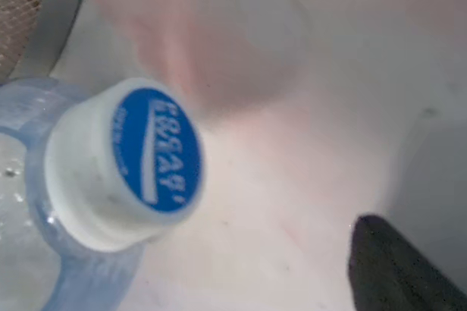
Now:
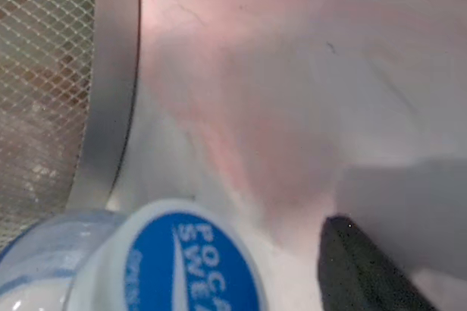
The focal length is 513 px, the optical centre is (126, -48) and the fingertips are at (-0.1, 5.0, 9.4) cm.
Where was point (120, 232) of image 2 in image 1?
[104, 95]
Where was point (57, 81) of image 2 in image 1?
out of view
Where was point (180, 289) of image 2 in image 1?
[149, 142]
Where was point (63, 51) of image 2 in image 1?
out of view
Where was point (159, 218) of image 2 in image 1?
[137, 90]
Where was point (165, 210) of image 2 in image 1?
[141, 85]
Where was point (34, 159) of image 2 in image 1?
out of view
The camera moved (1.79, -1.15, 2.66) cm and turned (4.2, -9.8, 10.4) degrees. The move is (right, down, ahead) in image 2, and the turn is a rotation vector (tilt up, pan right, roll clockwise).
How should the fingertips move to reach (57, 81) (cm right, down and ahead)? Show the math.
Match in image 1: out of view, so can't triangulate
Depth by eye ~ 15.8 cm
Right of the camera ~ -2.1 cm
Down from the camera ~ 3.7 cm
From the fingertips = (right, down, depth) - fingertips = (-2.1, 3.7, 15.8) - (-0.1, 5.0, 9.4) = (-2.0, -1.3, 6.4) cm
Between the fingers? no
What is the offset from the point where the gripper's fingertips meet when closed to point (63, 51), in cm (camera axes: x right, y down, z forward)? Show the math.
Match in image 1: out of view, so can't triangulate
Depth by eye ~ 15.7 cm
Right of the camera ~ -1.9 cm
Down from the camera ~ 2.8 cm
From the fingertips = (right, down, depth) - fingertips = (-1.9, 2.8, 15.7) - (-0.1, 5.0, 9.4) = (-1.8, -2.2, 6.3) cm
Between the fingers? no
